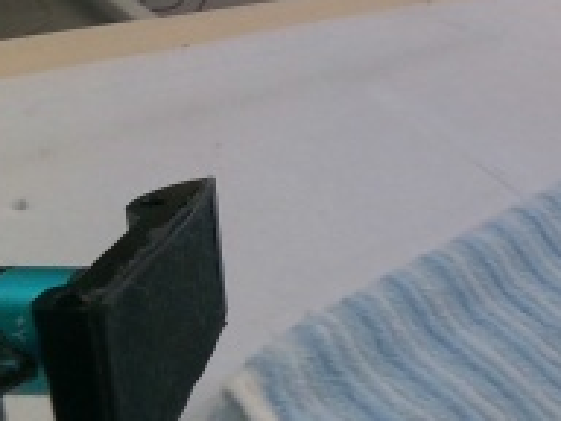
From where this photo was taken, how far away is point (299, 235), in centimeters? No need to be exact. approximately 26 cm
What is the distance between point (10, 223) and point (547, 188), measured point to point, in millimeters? approximately 229 mm
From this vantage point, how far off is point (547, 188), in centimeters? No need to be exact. approximately 29 cm
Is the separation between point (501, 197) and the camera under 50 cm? yes
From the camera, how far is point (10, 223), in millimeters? approximately 249 mm
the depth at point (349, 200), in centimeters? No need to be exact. approximately 28 cm
